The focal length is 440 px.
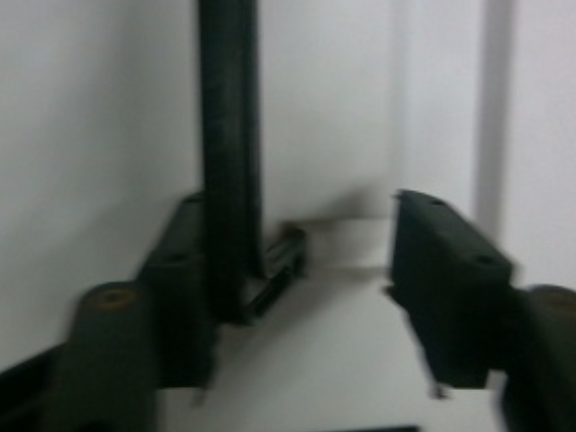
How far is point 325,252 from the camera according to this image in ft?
0.40

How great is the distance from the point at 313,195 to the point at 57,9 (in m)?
0.08

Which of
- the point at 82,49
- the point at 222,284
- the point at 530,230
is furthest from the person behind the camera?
the point at 530,230

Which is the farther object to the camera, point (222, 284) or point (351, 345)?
point (351, 345)

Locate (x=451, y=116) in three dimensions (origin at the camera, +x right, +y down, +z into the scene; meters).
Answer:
(0.045, -0.028, 0.124)

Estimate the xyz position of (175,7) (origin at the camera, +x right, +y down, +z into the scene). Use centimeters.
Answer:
(-2.9, -5.4, 11.1)

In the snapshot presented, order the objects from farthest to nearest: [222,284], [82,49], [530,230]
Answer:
[530,230], [82,49], [222,284]

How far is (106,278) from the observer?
0.11 metres

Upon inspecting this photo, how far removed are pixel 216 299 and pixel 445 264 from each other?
0.04 meters

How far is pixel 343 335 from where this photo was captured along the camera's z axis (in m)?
0.12

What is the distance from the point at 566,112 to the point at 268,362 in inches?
4.24

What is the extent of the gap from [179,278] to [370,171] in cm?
7.0

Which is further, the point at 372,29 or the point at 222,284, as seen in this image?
the point at 372,29

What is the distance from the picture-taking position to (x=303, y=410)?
0.13 metres

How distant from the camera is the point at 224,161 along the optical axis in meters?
0.07

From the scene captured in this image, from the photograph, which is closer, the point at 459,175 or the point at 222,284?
the point at 222,284

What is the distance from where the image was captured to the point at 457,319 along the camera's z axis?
0.243 ft

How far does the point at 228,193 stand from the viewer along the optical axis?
6.7 cm

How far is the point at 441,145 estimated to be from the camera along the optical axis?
12.4cm

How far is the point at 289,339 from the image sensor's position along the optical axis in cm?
12.3

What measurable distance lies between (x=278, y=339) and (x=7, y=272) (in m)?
0.07

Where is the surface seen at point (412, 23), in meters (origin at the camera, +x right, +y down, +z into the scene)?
(0.033, -0.052, 0.119)

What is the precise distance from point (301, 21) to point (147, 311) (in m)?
0.09
